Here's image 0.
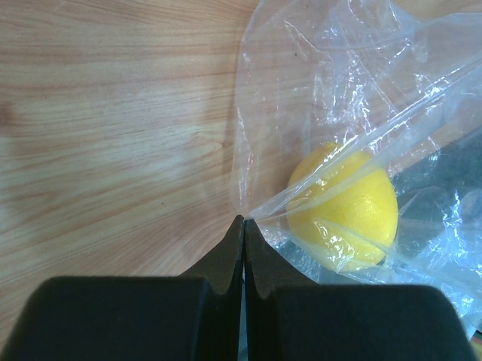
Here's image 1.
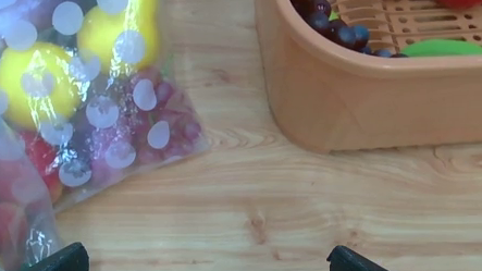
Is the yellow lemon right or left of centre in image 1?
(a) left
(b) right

(a)

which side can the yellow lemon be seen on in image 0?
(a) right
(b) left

(a)

